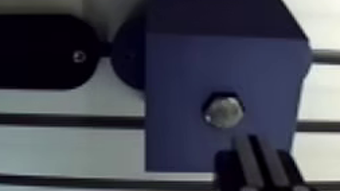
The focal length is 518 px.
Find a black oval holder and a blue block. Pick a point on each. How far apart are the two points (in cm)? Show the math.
Black oval holder: pixel (15, 51), depth ≈ 29.1 cm
Blue block: pixel (191, 70), depth ≈ 23.5 cm
Gap across the image ≈ 9.9 cm
Depth gap = 29.1 - 23.5 = 5.6 cm
Distance = √(gap across the image² + depth gap²) = √(9.9² + 5.6²) = 11.4 cm
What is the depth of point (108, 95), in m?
0.321
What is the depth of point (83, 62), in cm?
29.7
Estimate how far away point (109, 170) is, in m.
0.348
